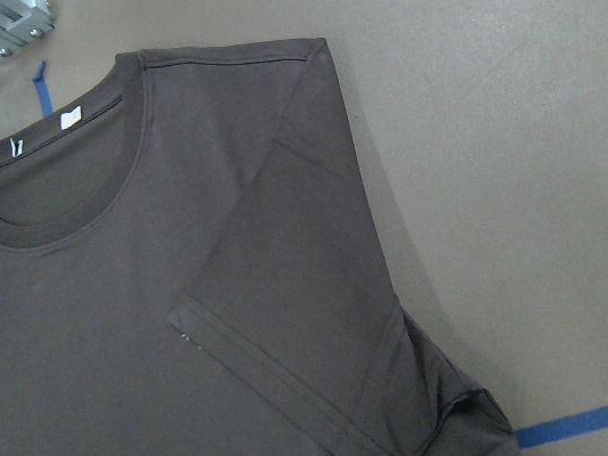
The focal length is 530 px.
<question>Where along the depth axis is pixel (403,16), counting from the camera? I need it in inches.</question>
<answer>12.8 inches</answer>
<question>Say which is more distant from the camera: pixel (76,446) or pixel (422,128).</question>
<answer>pixel (76,446)</answer>
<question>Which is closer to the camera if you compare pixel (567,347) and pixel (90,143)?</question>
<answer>pixel (567,347)</answer>
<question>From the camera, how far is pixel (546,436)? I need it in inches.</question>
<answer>10.4 inches</answer>
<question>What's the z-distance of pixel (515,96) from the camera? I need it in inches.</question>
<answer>11.5 inches</answer>
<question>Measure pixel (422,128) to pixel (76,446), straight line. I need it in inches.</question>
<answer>12.2 inches</answer>
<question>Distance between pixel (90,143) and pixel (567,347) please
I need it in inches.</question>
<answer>13.6 inches</answer>
